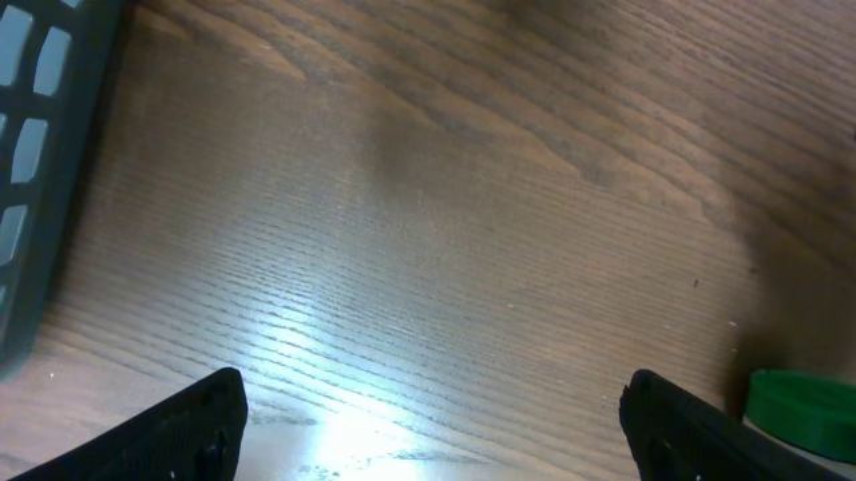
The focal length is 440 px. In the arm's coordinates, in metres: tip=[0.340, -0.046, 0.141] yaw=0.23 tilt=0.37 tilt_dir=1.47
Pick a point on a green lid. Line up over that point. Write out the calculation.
Green lid: at (800, 405)
Spot straight below the gripper: (395, 272)
Gap right in the picture: about 0.209 m
Gap up in the picture: about -0.063 m
Picture right, in the arm's axes = (cos(yaw), sin(yaw)) = (cos(0.23), sin(0.23)) = (0.974, 0.228)
Picture up, in the arm's axes = (-sin(yaw), cos(yaw)) = (-0.228, 0.974)
Move = gap right * picture right + gap up * picture up = 0.209 * (0.974, 0.228) + (-0.063) * (-0.228, 0.974) = (0.218, -0.014) m
Target = tip + move = (0.340, -0.046) + (0.218, -0.014) = (0.558, -0.060) m
Length of the move = sqrt(0.218^2 + (-0.014)^2) = 0.218 m
Lined up before the move (within 0.02 m)? 0.218 >= 0.02, so no
